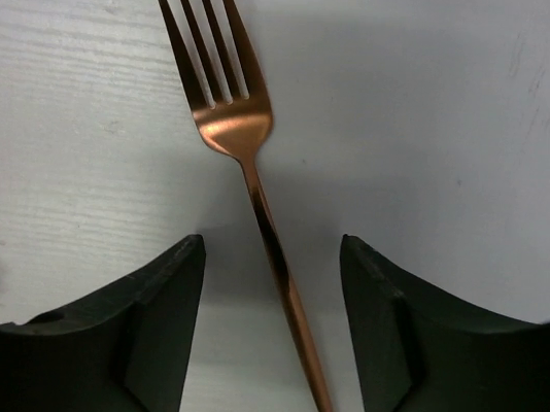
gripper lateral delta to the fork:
1.2 cm left
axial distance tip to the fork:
2.3 cm
